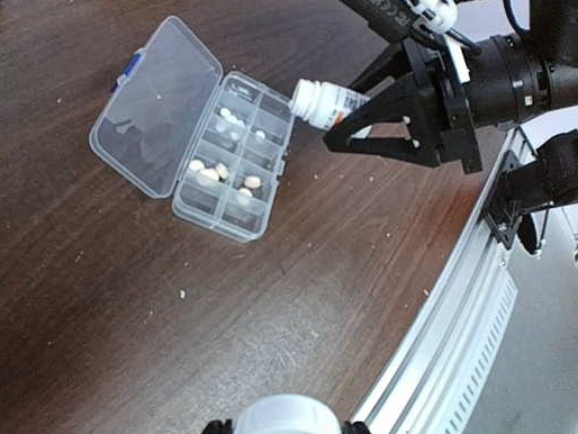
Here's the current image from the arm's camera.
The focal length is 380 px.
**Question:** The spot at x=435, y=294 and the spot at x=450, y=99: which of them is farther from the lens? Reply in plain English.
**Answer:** The spot at x=435, y=294, I'd say.

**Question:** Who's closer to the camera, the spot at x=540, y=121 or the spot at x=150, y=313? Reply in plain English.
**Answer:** Pretty sure it's the spot at x=150, y=313.

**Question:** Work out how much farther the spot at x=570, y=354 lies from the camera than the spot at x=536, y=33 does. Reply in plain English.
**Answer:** The gap is 32.7 centimetres.

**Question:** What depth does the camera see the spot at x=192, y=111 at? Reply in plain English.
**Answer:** Around 25.8 centimetres.

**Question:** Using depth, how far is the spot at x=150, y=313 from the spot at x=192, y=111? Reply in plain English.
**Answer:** Somewhere around 14.1 centimetres.

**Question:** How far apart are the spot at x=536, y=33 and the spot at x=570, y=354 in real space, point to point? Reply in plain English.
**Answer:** Around 57.7 centimetres.

